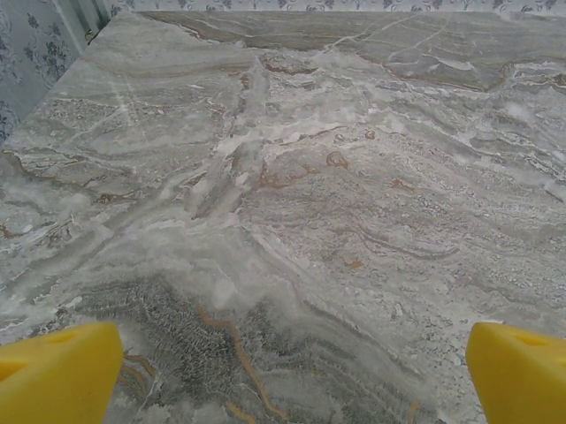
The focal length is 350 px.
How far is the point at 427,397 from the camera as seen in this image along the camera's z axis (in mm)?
138

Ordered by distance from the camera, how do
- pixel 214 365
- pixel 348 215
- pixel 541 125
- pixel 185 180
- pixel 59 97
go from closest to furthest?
pixel 214 365
pixel 348 215
pixel 185 180
pixel 541 125
pixel 59 97

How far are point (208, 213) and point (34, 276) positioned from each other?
9.4cm

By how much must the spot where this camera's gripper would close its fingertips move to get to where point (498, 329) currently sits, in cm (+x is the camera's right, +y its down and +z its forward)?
(4.9, -0.7, -1.0)

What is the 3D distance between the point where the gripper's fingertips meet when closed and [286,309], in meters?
0.071

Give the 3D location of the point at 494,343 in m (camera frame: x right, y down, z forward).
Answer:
(0.049, 0.031, 0.081)

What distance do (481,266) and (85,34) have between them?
474 mm

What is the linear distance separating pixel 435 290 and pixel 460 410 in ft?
0.168

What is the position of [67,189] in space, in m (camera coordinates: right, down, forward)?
(-0.138, -0.014, 0.215)

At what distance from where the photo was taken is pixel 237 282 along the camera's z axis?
172 mm

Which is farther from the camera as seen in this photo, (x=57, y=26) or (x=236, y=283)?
(x=57, y=26)

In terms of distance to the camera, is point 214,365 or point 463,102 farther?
point 463,102

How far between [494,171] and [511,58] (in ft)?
0.480

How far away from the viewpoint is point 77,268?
180 mm

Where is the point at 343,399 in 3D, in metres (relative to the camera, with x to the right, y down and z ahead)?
(0.023, 0.075, 0.139)

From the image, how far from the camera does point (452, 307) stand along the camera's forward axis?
0.160 meters

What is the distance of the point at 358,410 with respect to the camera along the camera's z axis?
0.136m

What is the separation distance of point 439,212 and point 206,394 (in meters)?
0.150

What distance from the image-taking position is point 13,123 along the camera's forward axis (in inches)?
13.11

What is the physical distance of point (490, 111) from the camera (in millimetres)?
248

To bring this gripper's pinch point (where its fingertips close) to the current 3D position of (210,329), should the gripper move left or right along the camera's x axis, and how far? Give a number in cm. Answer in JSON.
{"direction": "left", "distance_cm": 3.6}

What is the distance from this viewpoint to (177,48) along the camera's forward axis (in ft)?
1.056

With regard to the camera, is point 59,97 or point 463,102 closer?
point 463,102

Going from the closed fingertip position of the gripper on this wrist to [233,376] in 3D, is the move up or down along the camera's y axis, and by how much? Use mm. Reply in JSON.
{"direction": "down", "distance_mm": 34}

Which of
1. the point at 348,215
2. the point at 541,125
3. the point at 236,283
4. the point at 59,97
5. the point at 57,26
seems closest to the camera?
the point at 236,283

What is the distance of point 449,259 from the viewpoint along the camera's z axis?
0.176 meters
